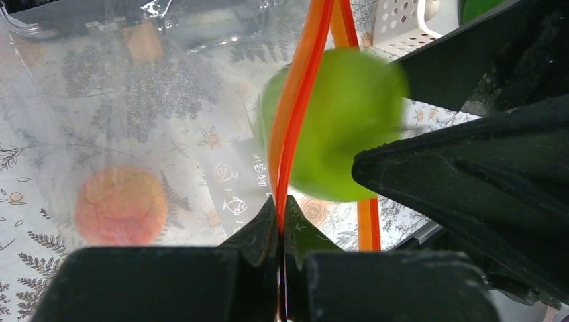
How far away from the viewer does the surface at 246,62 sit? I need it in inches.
11.8 inches

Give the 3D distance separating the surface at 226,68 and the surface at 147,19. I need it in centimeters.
8.3 centimeters

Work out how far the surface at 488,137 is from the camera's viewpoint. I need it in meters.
0.078 meters

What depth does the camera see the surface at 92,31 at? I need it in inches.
8.7 inches

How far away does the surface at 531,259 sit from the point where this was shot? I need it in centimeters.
8.9 centimeters

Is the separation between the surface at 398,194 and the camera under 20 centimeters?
yes

